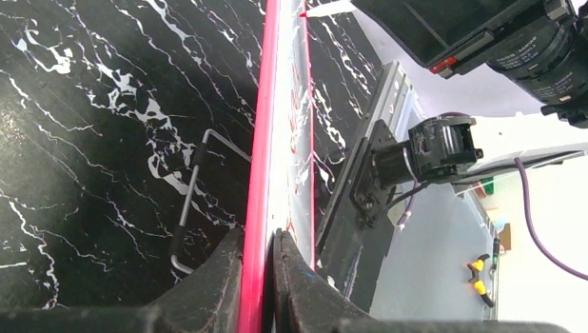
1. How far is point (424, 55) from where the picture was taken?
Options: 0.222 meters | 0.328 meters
0.328 meters
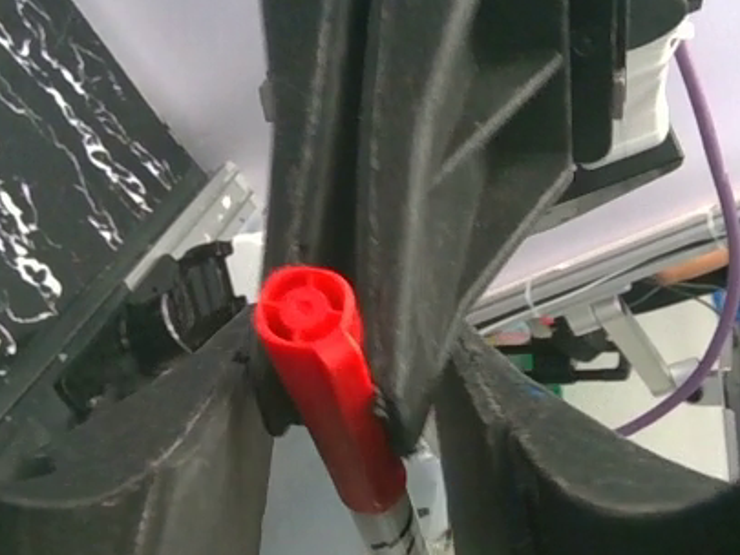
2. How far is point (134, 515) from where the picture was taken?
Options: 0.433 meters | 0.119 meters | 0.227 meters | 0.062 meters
0.062 meters
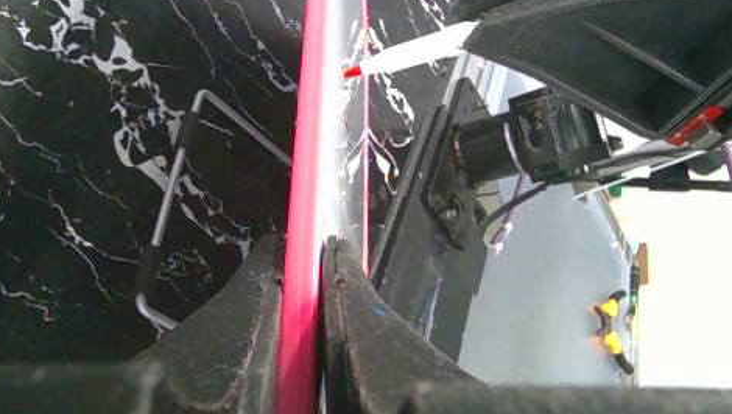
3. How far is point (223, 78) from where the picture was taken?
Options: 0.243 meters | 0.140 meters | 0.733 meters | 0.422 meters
0.422 meters
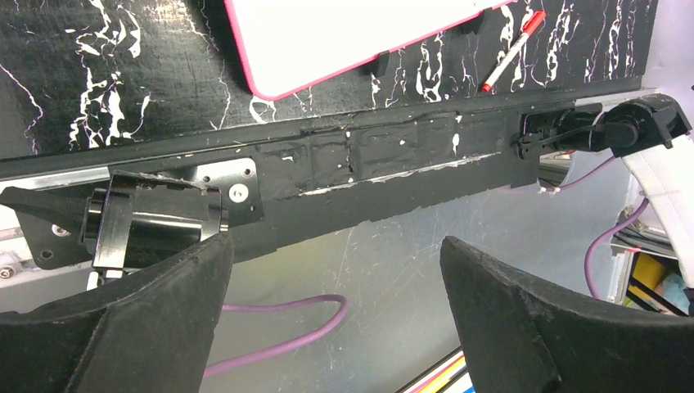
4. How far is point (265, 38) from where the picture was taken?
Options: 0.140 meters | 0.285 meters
0.285 meters
